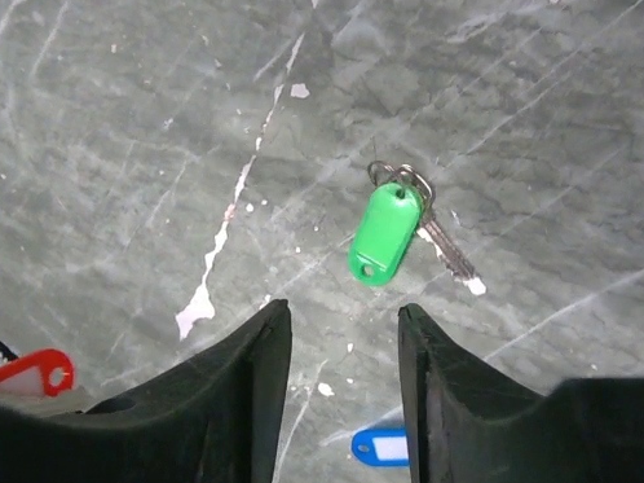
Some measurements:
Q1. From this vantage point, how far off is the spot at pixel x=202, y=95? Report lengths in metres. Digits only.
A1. 0.245

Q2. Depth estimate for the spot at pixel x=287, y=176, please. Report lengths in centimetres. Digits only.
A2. 23.4

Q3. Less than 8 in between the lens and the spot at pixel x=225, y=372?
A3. yes

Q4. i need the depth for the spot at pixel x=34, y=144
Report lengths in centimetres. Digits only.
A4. 30.3

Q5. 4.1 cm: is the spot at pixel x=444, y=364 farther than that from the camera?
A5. yes

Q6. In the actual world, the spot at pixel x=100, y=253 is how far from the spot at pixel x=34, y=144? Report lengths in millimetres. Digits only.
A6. 72

